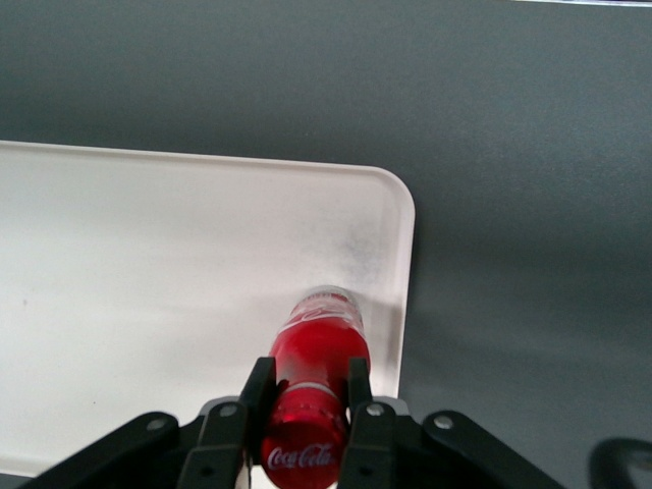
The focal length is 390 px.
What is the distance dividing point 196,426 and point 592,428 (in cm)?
31.0

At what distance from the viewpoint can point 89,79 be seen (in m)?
0.312

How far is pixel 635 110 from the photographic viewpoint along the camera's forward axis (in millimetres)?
282

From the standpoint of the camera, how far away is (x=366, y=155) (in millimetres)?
297

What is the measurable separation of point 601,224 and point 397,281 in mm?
155

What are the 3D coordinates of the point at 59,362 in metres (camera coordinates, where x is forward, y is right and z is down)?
(0.320, -0.223, 0.097)

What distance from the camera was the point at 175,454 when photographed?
0.270ft

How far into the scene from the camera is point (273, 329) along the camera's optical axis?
1.002ft

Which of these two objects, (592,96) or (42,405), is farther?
(42,405)

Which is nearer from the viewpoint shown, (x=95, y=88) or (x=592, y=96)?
(x=592, y=96)

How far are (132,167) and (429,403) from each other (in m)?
0.296

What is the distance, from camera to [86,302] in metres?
0.317

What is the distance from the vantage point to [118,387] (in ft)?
1.037

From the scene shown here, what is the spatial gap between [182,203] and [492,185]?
0.779 feet

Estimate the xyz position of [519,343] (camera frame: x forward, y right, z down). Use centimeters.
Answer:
(29.3, 14.1, 7.4)

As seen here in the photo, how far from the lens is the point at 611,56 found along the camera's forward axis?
283mm

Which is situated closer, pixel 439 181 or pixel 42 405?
pixel 439 181

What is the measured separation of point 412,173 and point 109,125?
242 millimetres

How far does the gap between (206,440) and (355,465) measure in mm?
38

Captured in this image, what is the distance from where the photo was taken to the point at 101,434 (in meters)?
0.318

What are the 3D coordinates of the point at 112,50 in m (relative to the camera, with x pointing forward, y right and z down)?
(0.310, -0.174, -0.155)
